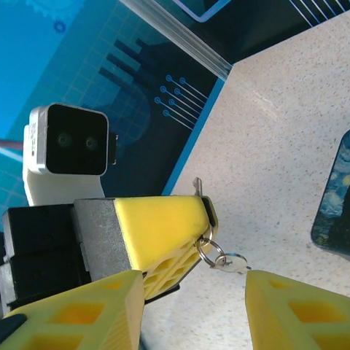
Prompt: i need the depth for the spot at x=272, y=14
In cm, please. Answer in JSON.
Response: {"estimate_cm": 61.4}

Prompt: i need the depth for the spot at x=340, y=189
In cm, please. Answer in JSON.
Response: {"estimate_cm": 26.2}

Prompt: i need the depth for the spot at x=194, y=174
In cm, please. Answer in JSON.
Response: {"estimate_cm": 70.0}

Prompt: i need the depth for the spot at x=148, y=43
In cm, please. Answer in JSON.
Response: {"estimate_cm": 79.2}

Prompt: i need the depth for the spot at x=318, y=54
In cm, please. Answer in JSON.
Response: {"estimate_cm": 50.6}

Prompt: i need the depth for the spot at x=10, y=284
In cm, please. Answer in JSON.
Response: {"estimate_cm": 13.6}

